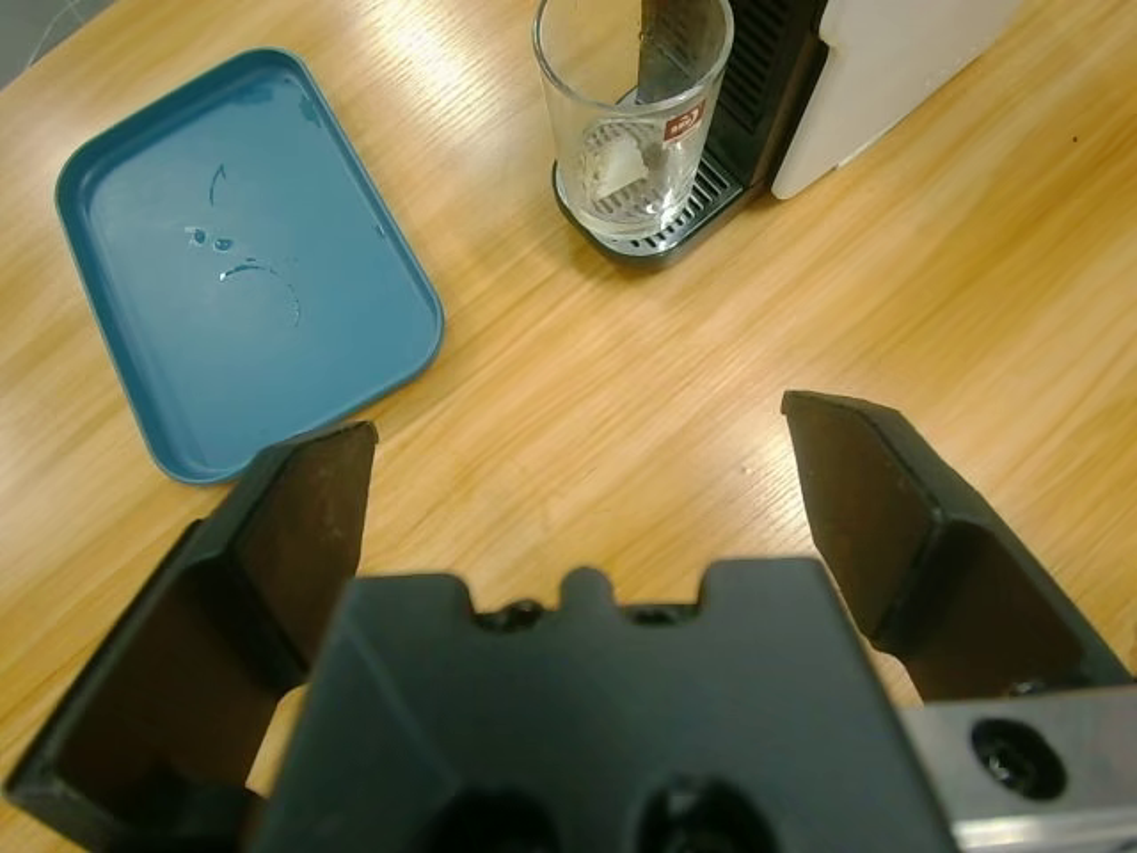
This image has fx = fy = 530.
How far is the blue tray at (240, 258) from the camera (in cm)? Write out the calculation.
Actual size: about 17.1 cm
Edge pixels: (105, 339), (375, 188)
Size in pixels = sqrt((375 - 105)^2 + (339 - 188)^2) = 309 px
Depth = focal length * actual size / size in pixels = 530 * 17.1 / 309 = 29.3 cm
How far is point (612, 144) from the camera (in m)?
0.204
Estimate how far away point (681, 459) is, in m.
0.270
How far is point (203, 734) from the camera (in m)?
0.070
